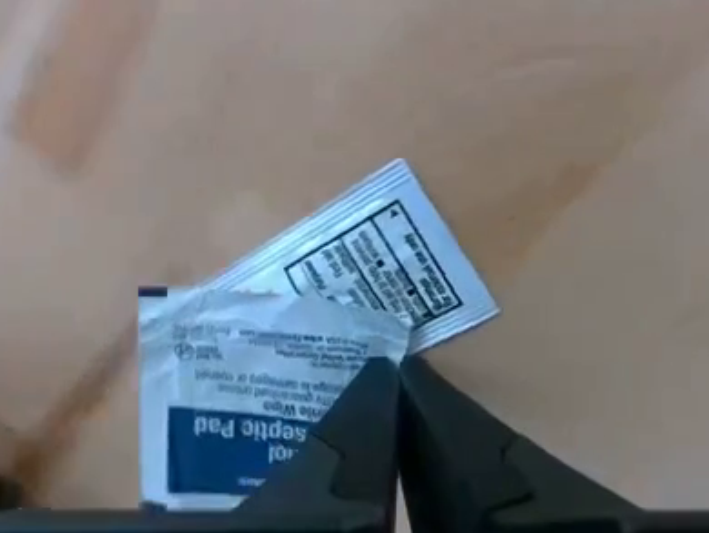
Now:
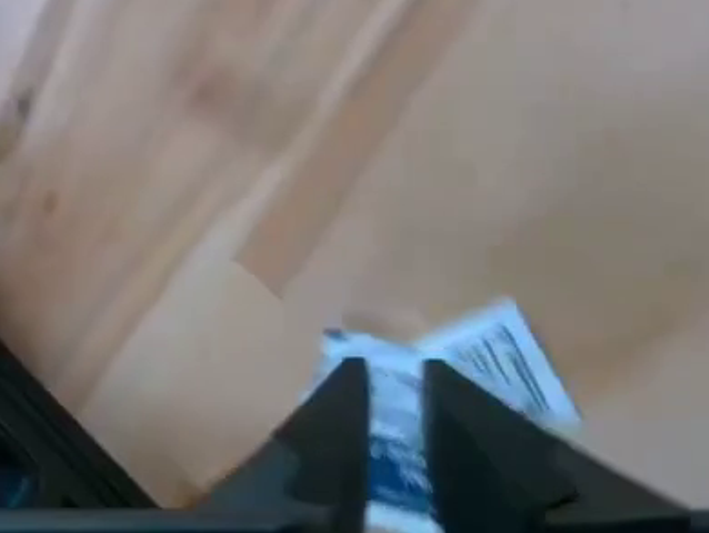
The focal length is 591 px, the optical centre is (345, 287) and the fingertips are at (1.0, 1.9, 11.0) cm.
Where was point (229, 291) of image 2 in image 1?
[10, 178]
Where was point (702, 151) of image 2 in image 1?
out of view
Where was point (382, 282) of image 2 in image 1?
[205, 166]
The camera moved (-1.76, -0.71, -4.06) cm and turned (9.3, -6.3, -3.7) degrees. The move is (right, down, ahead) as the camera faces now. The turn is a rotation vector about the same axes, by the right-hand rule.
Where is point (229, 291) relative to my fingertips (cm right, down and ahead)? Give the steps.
In image 1: (10, 178)
Lens distortion: small
Corrected for the turn = (10, 178) rotated by (-9.3, 6.3, 3.7) degrees = (100, 260)
Shift in x = 100 - 229 = -129 px
Pixels from centre = 100 - 345 = -245 px
Depth = (focal length * move right - pixels from centre * move ahead) / shift = (591 * (-1.76) - (-245) * (-4.06)) / (-129) = (-1040.16 - 994.7) / (-129) = -2034.86 / (-129) = 15.8 cm
Right of the camera = (x - centre x) * depth / focal length = (229 - 345) * 15.8 / 591 = -3.1 cm
Down from the camera = (y - centre y) * depth / focal length = (291 - 287) * 15.8 / 591 = 0.1 cm
From the fingertips = (right, down, depth) - fingertips = (-3.1, 0.1, 15.8) - (1.0, 1.9, 11.0) = (-4.1, -1.8, 4.8) cm
Between the fingers? no
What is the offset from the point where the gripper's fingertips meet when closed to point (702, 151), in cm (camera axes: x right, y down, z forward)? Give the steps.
In image 1: out of view, so can't triangulate
Estimated depth ≈ 11.4 cm
Right of the camera = (x - centre x) * depth / focal length = (702 - 345) * 11.4 / 591 = 6.9 cm
Down from the camera = (y - centre y) * depth / focal length = (151 - 287) * 11.4 / 591 = -2.6 cm
From the fingertips = (right, down, depth) - fingertips = (6.9, -2.6, 11.4) - (1.0, 1.9, 11.0) = (5.9, -4.5, 0.4) cm
Between the fingers? no
